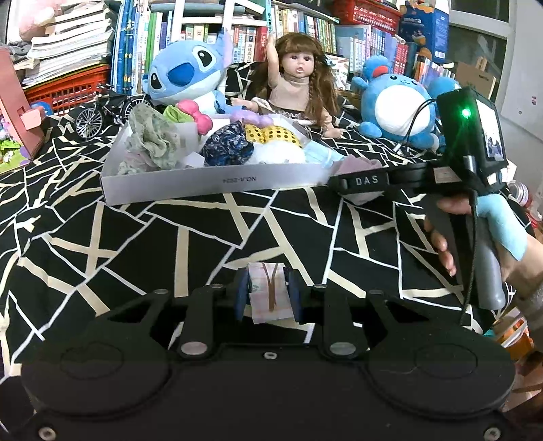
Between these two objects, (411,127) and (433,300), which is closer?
(433,300)

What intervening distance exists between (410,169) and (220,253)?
17.4 centimetres

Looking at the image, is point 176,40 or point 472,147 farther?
point 176,40

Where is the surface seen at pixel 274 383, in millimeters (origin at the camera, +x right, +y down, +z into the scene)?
(1, 38, 48)

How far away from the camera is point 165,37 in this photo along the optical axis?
0.423 meters

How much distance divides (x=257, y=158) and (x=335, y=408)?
26.9 centimetres

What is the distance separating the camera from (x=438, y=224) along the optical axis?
0.185 metres

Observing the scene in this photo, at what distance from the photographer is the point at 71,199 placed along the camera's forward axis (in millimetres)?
227

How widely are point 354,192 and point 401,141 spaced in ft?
1.378

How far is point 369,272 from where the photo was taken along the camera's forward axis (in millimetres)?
207

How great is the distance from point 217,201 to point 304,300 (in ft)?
0.605

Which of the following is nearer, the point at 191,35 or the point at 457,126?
the point at 457,126

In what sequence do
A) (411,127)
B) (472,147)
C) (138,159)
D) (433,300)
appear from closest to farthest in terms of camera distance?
(472,147) → (433,300) → (138,159) → (411,127)

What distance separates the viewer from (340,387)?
45 millimetres

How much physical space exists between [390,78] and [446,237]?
1.737 feet

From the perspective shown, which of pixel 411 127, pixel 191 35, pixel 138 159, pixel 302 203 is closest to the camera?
pixel 138 159

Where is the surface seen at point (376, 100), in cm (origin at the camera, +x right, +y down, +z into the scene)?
(25.8, -27.5, 53.3)

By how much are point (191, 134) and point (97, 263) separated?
0.703 feet

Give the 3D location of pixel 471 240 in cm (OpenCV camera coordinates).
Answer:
(16.5, 2.1, 15.8)

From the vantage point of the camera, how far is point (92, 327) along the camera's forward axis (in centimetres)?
5.8

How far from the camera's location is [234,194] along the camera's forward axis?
0.921 feet

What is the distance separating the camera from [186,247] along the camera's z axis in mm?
206

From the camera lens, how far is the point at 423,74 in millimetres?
634
